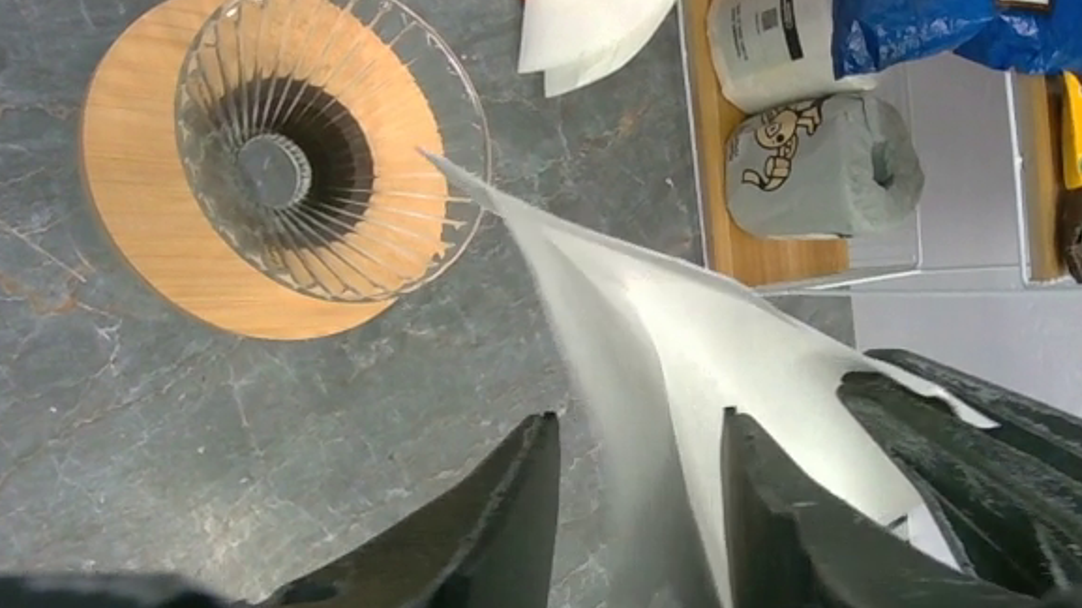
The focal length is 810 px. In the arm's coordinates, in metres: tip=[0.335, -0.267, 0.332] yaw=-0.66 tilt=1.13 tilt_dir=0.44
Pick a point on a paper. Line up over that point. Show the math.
Paper: pixel (683, 349)
Spot straight below the gripper: (174, 400)
Offset right in the image ≈ 0.006 m
Offset up in the image ≈ 0.016 m
Image right, in the arm's axes = (cos(yaw), sin(yaw)) = (cos(-0.66), sin(-0.66)) = (0.790, -0.613)
Image up, in the arm's axes = (-sin(yaw), cos(yaw)) = (0.613, 0.790)
Move = offset right × image right + offset up × image up = 0.006 × (0.790, -0.613) + 0.016 × (0.613, 0.790) = (0.015, 0.009) m
Goal = tip + move = (0.335, -0.267) + (0.015, 0.009) = (0.350, -0.258) m
Length of the move = √(0.015² + 0.009²) = 0.017 m
Lined up already (within 0.02 m)? 0.017 < 0.02, so yes
